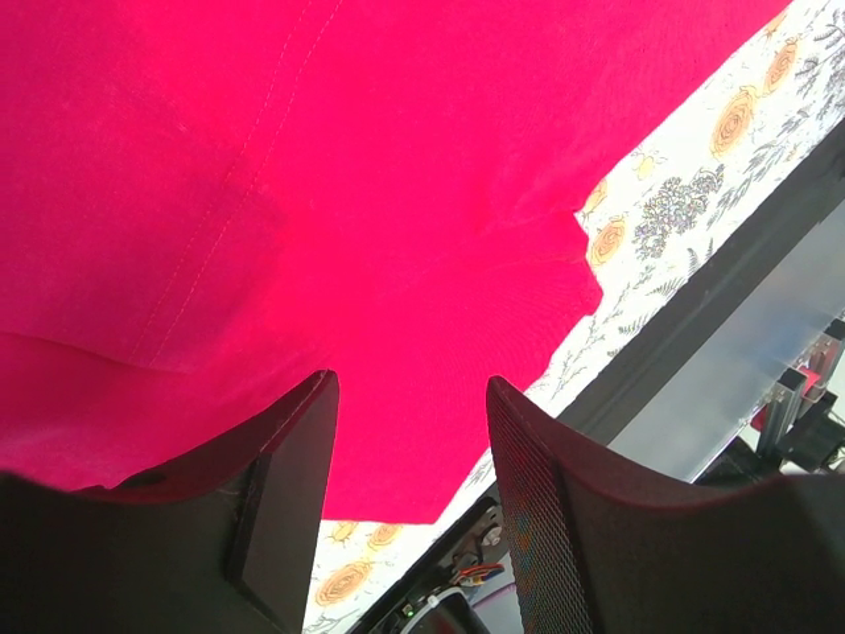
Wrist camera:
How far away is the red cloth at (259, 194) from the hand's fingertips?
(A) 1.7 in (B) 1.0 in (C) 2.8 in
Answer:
C
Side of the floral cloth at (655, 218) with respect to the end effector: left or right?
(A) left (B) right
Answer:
B
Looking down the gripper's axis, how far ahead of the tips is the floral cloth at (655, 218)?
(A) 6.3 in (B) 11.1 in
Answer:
A
